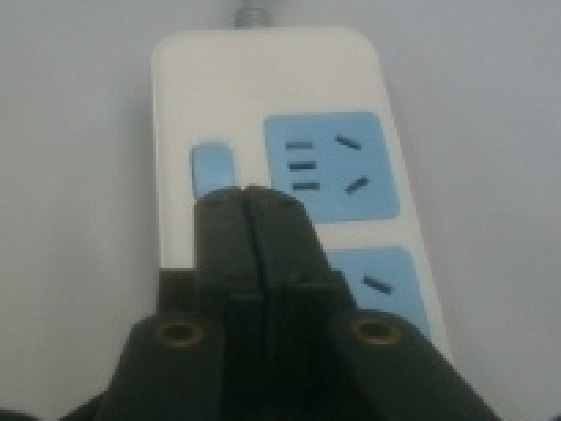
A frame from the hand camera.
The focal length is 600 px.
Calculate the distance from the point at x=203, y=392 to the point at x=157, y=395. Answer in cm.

approx 0.5 cm

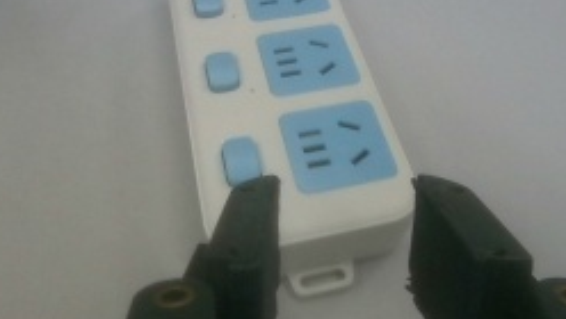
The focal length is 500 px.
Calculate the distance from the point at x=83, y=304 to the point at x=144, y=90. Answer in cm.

approx 9.7 cm

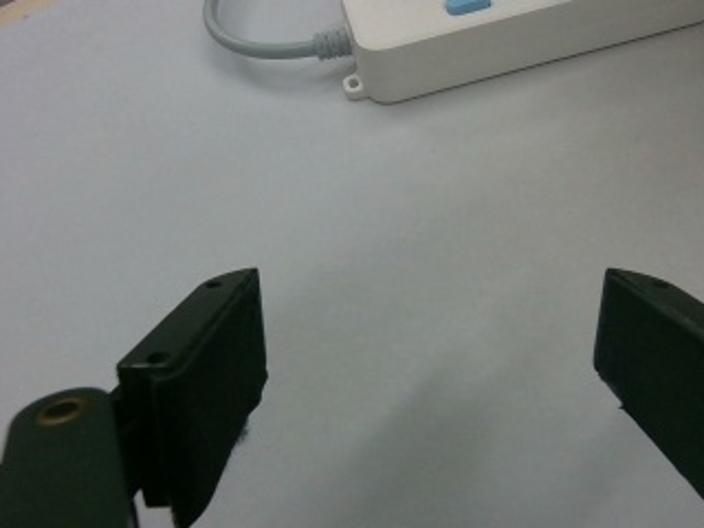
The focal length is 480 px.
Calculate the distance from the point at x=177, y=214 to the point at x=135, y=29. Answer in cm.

approx 16.8 cm

